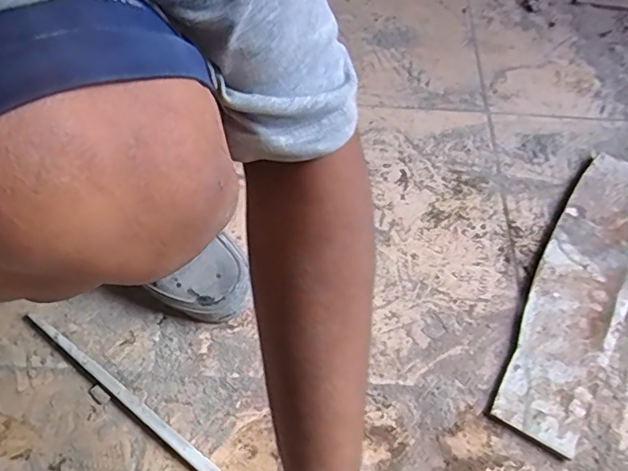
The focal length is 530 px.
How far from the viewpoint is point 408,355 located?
56.9 cm

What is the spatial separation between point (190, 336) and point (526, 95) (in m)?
0.576

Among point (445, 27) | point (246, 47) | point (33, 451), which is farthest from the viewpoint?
point (445, 27)

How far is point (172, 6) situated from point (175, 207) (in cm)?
8.5

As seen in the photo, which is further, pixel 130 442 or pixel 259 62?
pixel 130 442

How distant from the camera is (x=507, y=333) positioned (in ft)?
1.931

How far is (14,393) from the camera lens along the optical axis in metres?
0.521

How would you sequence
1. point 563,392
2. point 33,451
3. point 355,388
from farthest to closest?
1. point 563,392
2. point 33,451
3. point 355,388

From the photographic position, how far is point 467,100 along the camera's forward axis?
0.774 m

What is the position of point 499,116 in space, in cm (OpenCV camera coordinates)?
(25.9, -16.6, 76.1)

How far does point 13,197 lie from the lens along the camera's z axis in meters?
0.155

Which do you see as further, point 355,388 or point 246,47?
point 355,388

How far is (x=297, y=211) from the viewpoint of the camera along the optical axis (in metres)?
0.303

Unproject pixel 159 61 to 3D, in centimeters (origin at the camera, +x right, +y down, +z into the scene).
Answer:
(-5.4, -6.1, 18.7)

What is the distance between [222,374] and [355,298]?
27.8 centimetres

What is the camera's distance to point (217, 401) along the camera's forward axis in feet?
1.744

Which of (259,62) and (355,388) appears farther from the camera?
(355,388)

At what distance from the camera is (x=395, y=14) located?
88.2 cm

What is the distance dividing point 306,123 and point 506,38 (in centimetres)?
67.0

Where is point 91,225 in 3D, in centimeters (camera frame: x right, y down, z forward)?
(-7.4, -0.3, 17.5)

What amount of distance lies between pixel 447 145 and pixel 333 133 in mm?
463

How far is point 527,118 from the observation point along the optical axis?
758 millimetres

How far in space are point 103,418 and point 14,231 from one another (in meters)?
0.415
